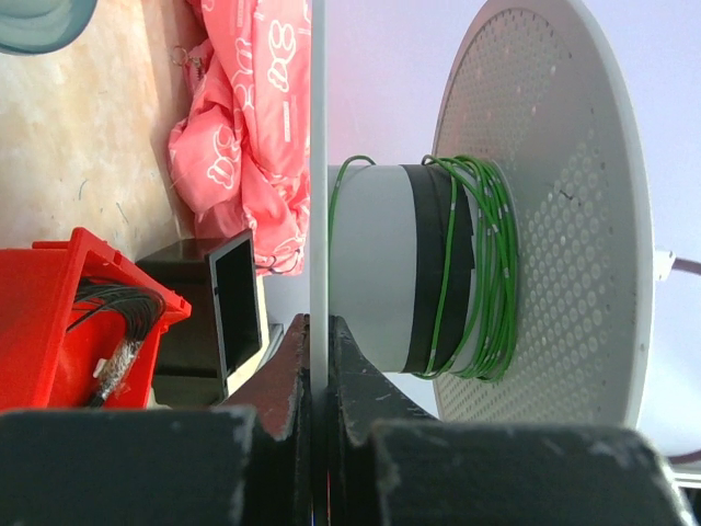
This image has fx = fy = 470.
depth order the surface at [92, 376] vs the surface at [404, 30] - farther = surface at [404, 30]
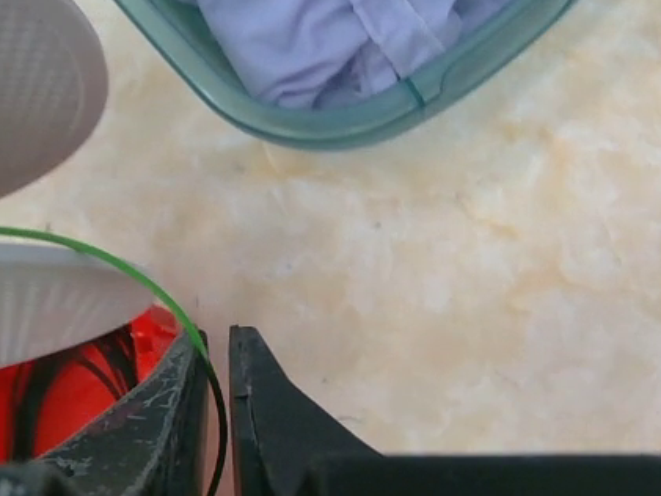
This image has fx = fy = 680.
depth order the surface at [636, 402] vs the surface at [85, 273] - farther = surface at [636, 402]
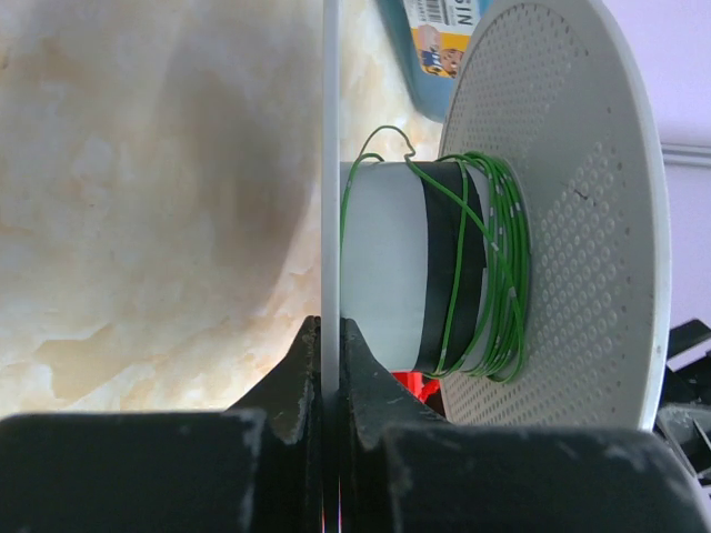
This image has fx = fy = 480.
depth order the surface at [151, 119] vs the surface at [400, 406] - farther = surface at [151, 119]
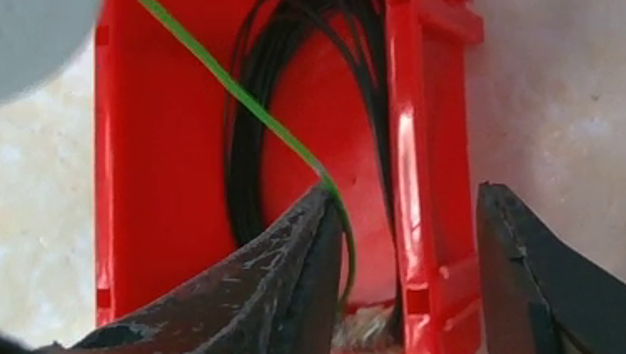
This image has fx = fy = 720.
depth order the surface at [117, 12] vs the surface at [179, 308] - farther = surface at [117, 12]
